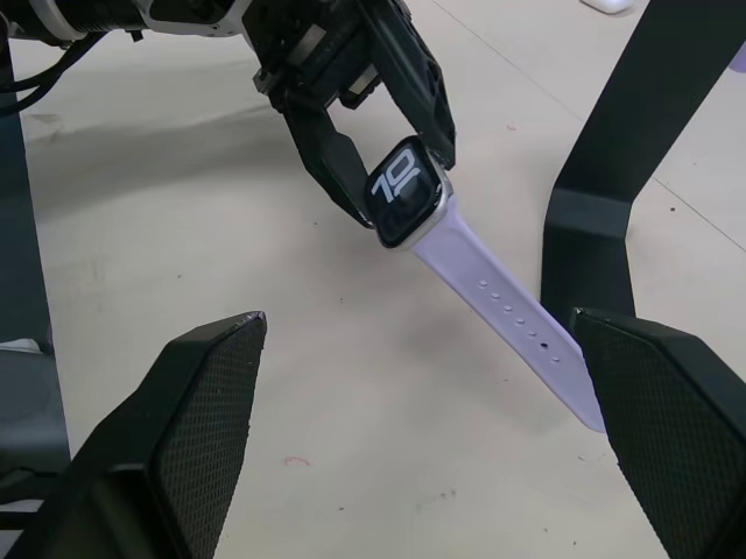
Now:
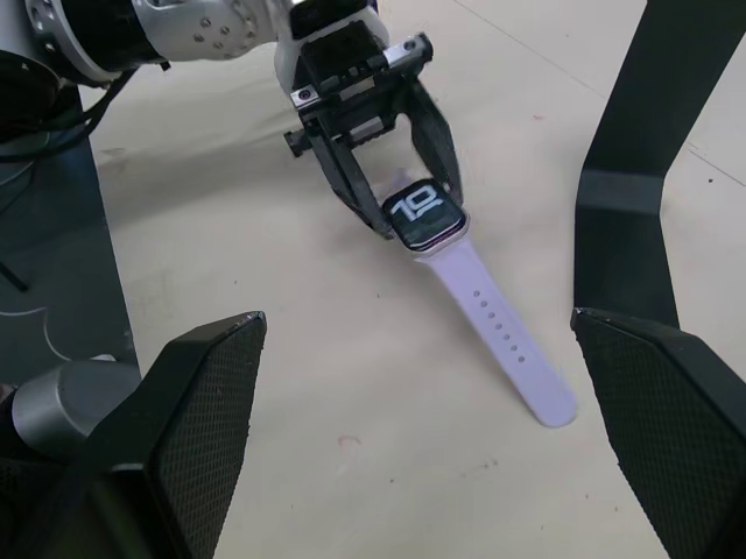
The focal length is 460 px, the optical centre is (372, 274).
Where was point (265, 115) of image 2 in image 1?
[226, 98]
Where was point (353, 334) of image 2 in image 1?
[308, 343]
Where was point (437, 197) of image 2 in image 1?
moved
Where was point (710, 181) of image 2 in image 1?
[672, 209]
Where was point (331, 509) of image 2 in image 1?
[272, 540]
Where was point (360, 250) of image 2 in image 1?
[321, 252]
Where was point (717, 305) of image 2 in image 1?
hidden
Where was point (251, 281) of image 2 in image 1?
[197, 276]
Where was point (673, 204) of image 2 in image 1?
[637, 230]
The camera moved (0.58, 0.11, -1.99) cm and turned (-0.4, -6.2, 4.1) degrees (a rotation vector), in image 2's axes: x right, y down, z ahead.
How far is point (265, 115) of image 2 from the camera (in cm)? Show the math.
In image 1: (226, 98)
Lens distortion: small
With the camera's turn undone = (226, 98) rotated by (0.4, 6.2, -4.1) degrees = (267, 108)
Shift in y = 108 - 115 = -7 px, too small to triangulate
Depth by eye: about 39.0 cm
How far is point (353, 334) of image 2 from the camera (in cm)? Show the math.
In image 1: (308, 343)
Lens distortion: small
With the camera's turn undone = (308, 343) rotated by (0.4, 6.2, -4.1) degrees = (363, 342)
Shift in x = 363 - 353 = 10 px
Pixels from centre = 363 - 372 = -9 px
Depth = (focal length * move right - pixels from centre * move ahead) / shift = (460 * 0.58 - (-9) * (-1.99)) / 10 = (266.8 - 17.91) / 10 = 248.89 / 10 = 24.9 cm
